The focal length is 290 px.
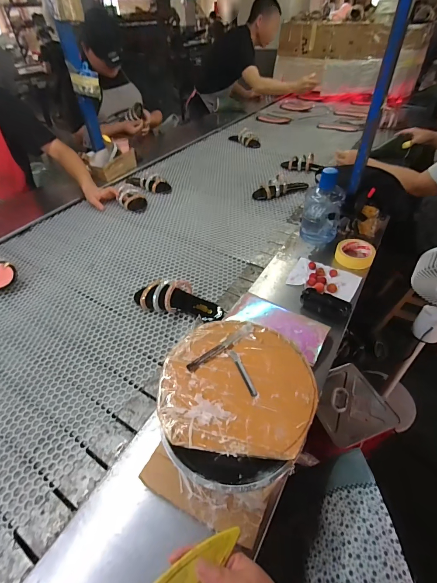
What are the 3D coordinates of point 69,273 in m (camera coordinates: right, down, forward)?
(-0.427, -0.051, 0.840)

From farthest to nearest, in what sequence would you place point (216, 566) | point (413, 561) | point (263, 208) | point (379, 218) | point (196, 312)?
point (413, 561), point (263, 208), point (379, 218), point (196, 312), point (216, 566)

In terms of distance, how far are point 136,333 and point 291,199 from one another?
30.42 inches

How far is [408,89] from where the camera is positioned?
6.398ft

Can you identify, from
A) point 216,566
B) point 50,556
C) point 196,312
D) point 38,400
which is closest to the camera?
point 216,566

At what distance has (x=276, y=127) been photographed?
1.682 m

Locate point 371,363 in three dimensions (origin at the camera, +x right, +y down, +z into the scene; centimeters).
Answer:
(76.5, 35.9, 146.1)

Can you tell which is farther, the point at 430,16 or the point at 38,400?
the point at 430,16

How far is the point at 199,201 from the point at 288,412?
0.902 m

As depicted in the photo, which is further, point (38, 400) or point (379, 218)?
point (379, 218)

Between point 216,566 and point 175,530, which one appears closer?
point 216,566

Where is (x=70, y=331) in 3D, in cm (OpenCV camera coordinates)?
(-35.1, 9.5, 69.4)

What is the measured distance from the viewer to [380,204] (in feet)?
2.686

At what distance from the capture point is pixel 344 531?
44.9cm

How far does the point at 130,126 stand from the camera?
1.543 metres

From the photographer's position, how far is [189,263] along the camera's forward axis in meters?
0.859

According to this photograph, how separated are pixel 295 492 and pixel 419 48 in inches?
94.94

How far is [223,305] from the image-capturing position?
0.739 m

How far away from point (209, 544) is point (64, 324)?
560 millimetres

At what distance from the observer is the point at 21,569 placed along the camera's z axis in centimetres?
39.4

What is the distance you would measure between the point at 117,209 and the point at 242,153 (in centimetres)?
75.3

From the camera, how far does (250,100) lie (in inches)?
83.95

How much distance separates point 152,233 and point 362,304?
1.492 m
